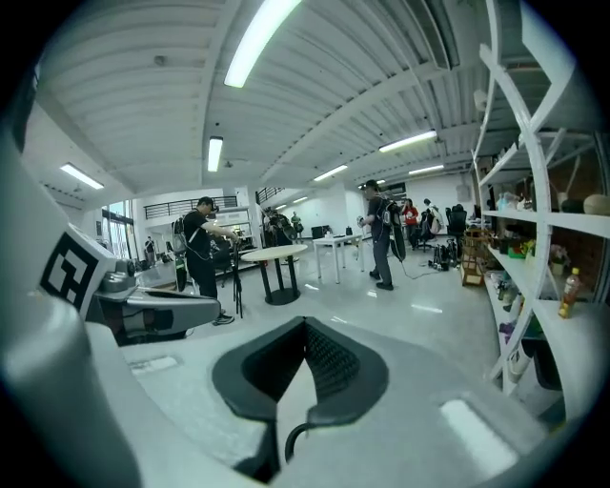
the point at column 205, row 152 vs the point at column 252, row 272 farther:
the point at column 252, row 272
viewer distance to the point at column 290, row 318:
1.6 m
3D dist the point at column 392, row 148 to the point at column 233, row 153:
3.4 m
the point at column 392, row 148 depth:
2.4 m
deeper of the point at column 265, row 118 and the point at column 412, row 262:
the point at column 412, row 262
